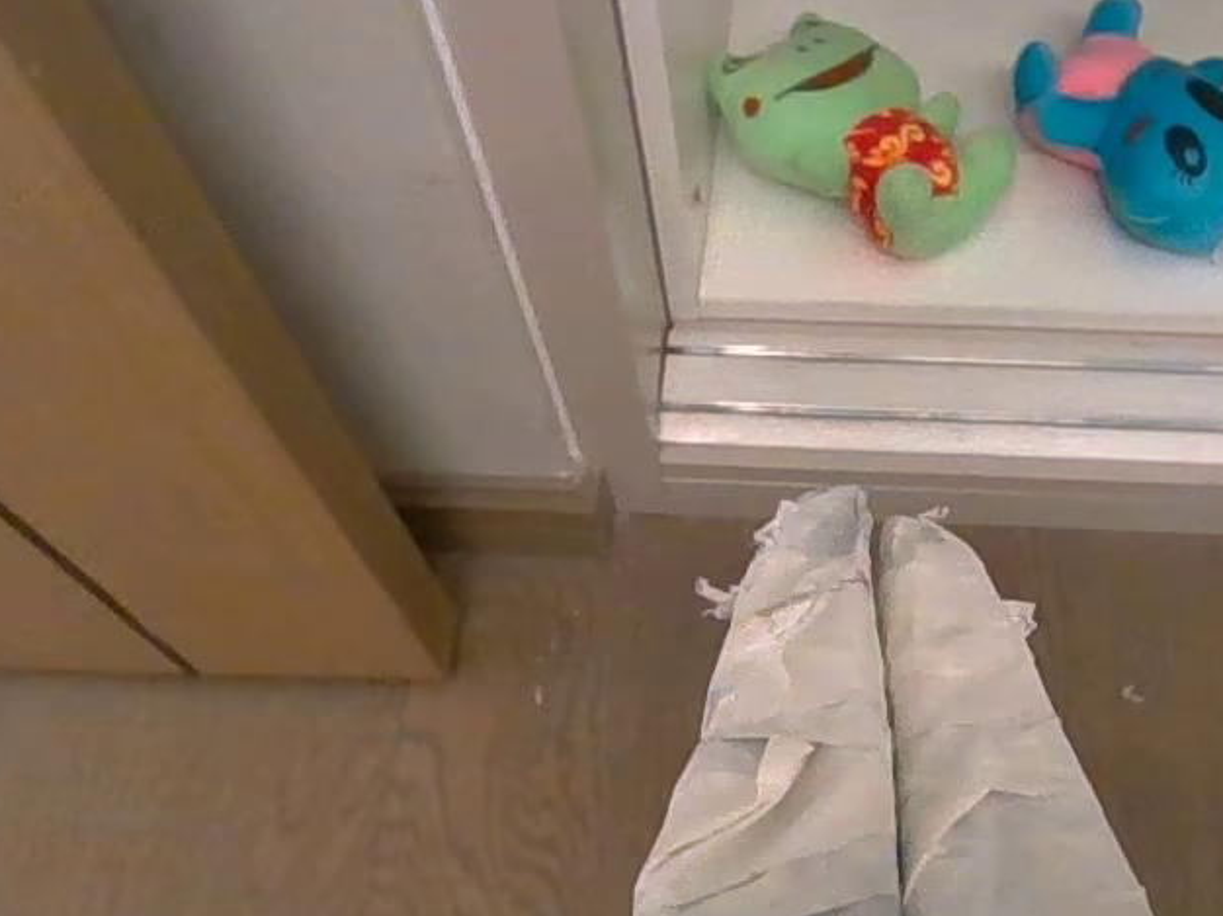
If a strip of tape covers one side edge of the picture far enough to hide the blue plush toy located at x=1134, y=114 but not the green plush toy located at x=839, y=129, which edge is it on: right or left?
Right
In a frame centered on the green plush toy located at x=839, y=129 with image x pointing right, is the x coordinate of the blue plush toy located at x=1134, y=114 negative or positive?
Positive
